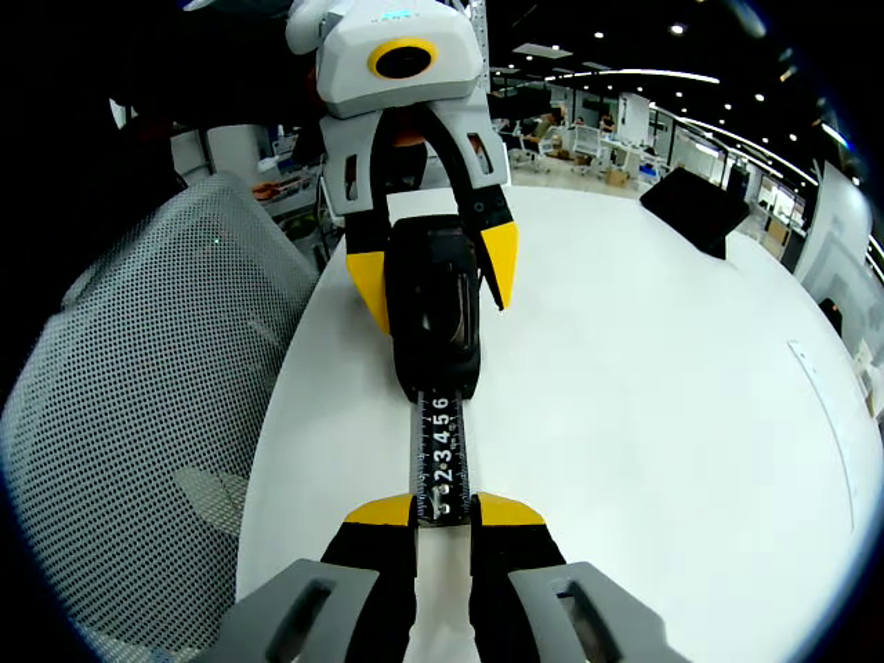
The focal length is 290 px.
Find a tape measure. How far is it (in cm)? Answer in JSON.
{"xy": [444, 477], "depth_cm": 11.9}
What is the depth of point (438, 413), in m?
0.145
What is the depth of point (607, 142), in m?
3.166
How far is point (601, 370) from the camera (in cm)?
16.3
